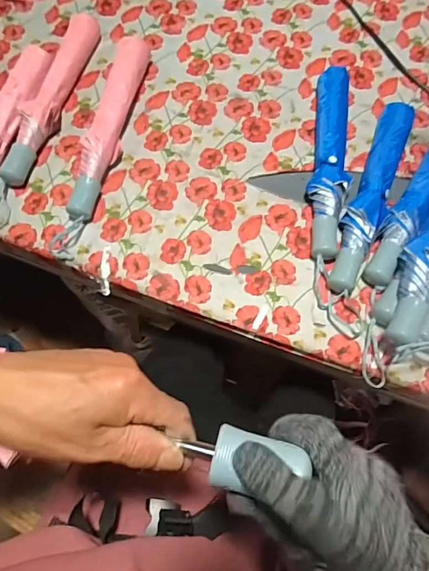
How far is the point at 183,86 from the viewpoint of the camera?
72.6cm

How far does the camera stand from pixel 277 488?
214mm

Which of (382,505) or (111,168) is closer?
(382,505)

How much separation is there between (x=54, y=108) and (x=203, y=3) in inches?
15.20

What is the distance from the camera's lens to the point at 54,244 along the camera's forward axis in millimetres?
593

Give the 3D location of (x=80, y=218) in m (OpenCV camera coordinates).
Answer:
(-0.201, -0.101, 0.604)

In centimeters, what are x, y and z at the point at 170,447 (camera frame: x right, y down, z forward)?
(-2.8, 10.1, 25.2)

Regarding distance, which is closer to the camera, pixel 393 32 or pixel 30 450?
pixel 30 450

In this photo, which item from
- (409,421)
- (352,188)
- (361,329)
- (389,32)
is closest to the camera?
(361,329)

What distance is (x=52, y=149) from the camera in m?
0.68

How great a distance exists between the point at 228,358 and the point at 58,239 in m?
0.78

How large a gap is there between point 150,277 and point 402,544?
44.4cm

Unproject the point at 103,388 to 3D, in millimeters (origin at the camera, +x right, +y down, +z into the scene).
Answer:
(-64, 59, 231)

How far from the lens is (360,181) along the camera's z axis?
65.1 cm

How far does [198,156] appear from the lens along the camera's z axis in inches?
26.51

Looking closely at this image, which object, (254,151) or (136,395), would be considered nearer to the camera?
(136,395)

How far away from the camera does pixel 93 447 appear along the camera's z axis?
23.0 centimetres

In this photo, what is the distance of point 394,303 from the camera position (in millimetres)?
545

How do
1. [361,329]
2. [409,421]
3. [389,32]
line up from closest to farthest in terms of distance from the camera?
[361,329] → [389,32] → [409,421]

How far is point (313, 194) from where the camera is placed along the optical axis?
2.012 feet

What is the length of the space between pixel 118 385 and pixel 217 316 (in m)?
0.34

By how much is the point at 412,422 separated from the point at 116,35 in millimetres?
1186

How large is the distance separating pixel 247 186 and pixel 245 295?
187 mm
